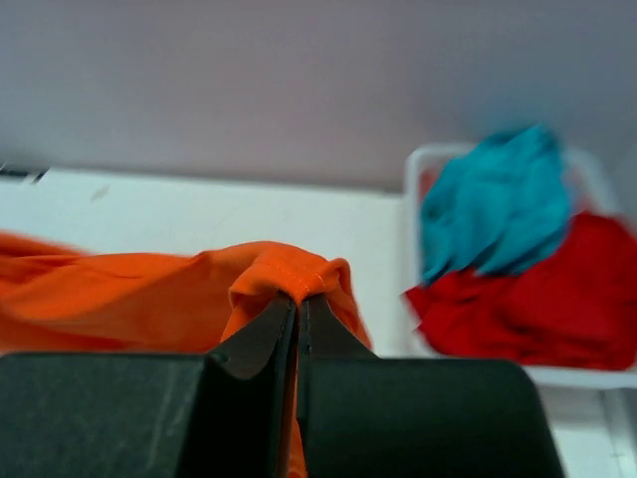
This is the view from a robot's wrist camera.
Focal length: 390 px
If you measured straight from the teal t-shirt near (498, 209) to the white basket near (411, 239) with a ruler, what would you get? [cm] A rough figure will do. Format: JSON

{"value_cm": 11}

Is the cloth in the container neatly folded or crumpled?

It is crumpled.

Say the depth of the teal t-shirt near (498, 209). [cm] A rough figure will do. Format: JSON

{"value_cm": 45}

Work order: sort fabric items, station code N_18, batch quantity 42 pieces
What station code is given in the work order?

N_18

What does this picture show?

A dark gripper is holding a piece of orange cloth over a white surface, with a white container of teal and red cloth to the right.

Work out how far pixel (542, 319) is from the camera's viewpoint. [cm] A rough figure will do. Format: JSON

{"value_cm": 40}

